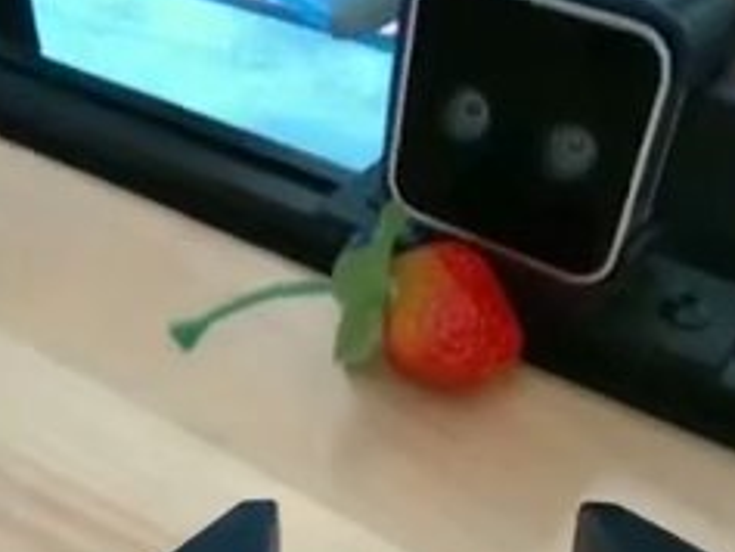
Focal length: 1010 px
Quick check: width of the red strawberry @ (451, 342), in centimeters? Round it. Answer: around 2cm
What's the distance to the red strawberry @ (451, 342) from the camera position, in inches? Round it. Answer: around 6in
